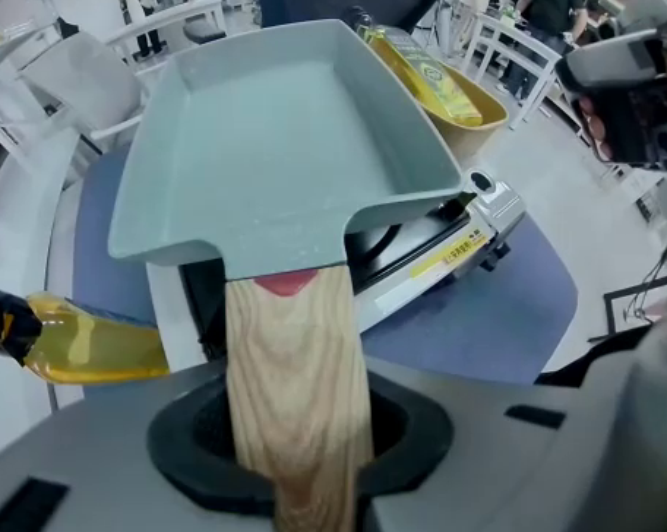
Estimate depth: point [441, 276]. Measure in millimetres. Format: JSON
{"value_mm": 153}
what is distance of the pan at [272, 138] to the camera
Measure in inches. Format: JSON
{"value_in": 4.9}
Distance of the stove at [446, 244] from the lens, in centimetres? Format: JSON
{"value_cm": 16.1}
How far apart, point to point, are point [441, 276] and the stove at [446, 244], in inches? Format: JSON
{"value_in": 1.0}
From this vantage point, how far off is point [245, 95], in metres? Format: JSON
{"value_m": 0.128}
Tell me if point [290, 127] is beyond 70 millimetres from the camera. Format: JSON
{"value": true}
